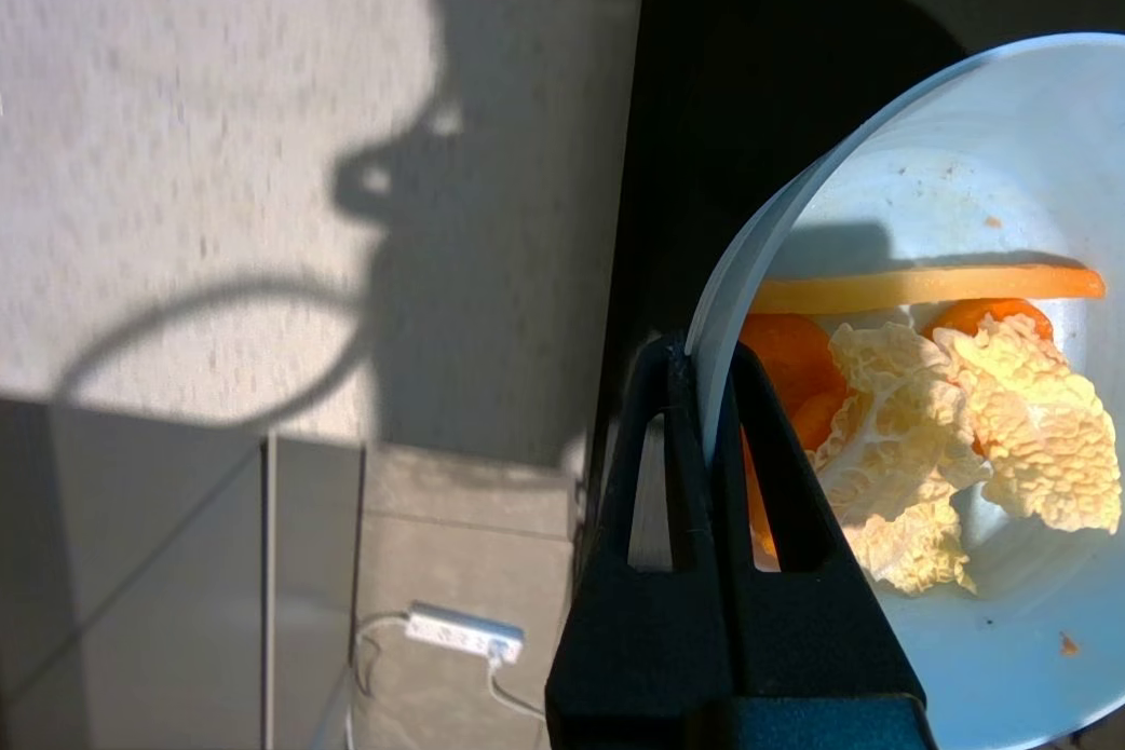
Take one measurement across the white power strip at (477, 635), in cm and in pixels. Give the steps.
True size ≈ 21.2 cm
Opposite edges: (408, 618), (521, 647)
Apparent size = √((521 - 408)² + (647 - 618)²) = 117 px
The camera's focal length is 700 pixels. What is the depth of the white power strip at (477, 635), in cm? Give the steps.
Distance = focal length × true size / apparent size = 700 × 21.2 / 117 = 126.8 cm
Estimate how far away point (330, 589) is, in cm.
102.1
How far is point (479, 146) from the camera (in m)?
0.225
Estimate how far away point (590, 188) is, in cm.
23.1
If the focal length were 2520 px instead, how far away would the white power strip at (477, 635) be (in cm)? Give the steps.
Distance = focal length × true size / apparent size = 2520 × 21.2 / 117 = 456.6 cm
